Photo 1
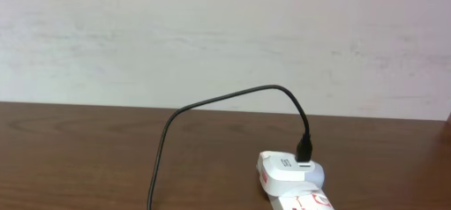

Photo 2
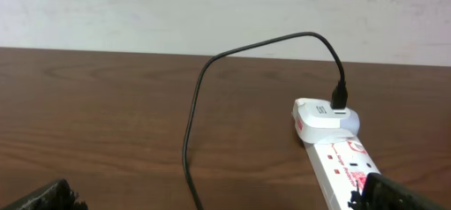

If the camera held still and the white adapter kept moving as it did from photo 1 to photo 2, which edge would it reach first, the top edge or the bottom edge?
The top edge.
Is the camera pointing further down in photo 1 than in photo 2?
No.
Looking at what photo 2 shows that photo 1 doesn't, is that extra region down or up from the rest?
Down.
